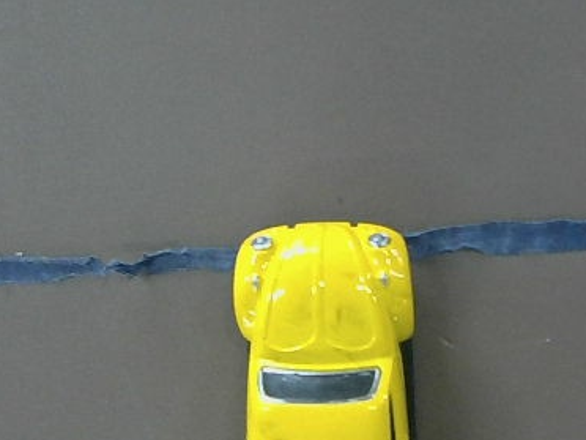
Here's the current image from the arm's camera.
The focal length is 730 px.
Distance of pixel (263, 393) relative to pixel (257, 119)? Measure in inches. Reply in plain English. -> The distance separating pixel (257, 119) and pixel (263, 393) is roughly 3.1 in.
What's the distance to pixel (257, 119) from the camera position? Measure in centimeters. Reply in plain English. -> In this image, the depth of pixel (257, 119) is roughly 21.3 cm.
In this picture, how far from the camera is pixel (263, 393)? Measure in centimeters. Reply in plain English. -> Pixel (263, 393) lies at roughly 17.6 cm from the camera.
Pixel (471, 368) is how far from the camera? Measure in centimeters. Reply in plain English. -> Looking through the camera, pixel (471, 368) is about 20.8 cm away.
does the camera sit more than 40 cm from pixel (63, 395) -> no
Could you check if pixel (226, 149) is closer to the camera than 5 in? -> no
